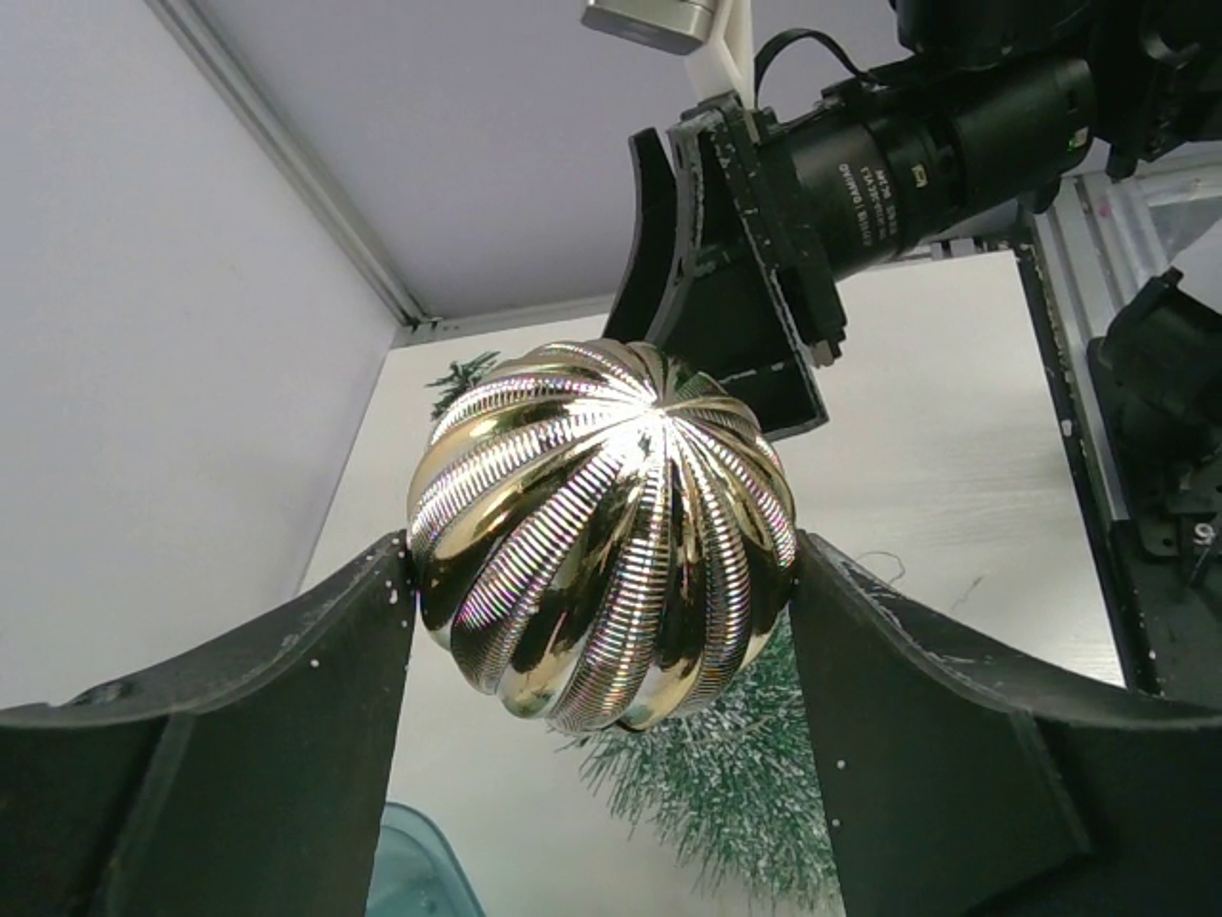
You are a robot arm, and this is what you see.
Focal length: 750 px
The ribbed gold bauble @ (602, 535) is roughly 70 millimeters across.
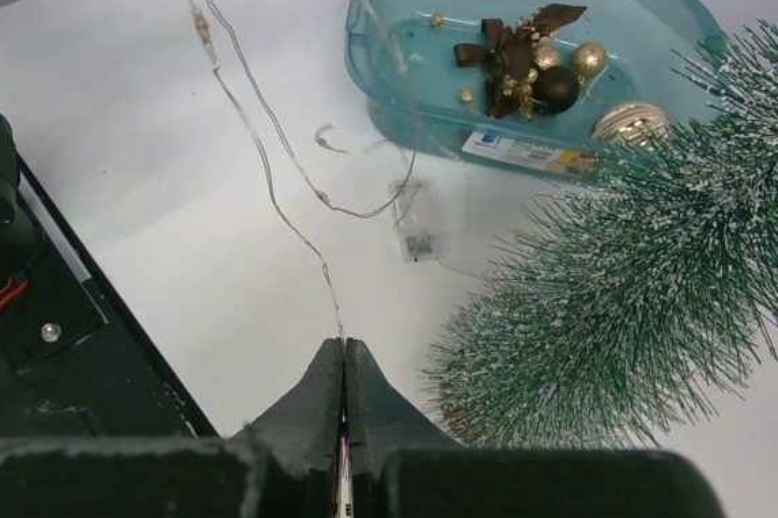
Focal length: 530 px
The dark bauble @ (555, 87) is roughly 45 millimeters across.
